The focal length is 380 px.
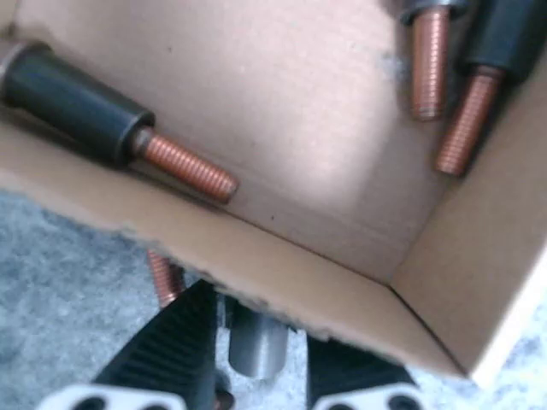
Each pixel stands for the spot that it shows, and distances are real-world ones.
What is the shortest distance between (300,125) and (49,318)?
11.4 cm

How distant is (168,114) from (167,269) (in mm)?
54

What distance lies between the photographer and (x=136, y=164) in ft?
0.438

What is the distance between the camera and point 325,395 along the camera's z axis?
0.077 m

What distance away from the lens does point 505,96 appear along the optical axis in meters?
0.120

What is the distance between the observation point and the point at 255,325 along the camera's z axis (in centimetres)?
11.6

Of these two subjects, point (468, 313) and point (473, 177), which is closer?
point (468, 313)

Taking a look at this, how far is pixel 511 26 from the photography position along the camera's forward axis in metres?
0.107

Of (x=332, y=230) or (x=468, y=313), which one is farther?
(x=332, y=230)

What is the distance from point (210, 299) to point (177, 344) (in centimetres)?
2.2

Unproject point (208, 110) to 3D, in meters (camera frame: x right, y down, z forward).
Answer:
(-0.026, -0.032, 0.132)

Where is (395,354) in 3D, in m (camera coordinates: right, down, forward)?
(0.023, 0.031, 0.080)

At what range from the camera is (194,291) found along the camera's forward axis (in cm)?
11.2

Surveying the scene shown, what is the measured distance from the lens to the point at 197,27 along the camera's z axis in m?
0.130

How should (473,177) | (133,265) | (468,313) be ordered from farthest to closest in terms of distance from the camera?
(133,265) → (473,177) → (468,313)

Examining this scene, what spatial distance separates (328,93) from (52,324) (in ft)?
0.420

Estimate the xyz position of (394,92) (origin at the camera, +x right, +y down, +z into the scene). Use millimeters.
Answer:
(36, -38, 129)

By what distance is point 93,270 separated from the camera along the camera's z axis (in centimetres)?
13.9

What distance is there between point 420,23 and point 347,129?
3.8 cm

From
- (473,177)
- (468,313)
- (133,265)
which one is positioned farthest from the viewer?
(133,265)

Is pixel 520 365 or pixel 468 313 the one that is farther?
pixel 520 365

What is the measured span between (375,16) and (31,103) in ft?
0.363

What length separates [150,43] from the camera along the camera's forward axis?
131 mm
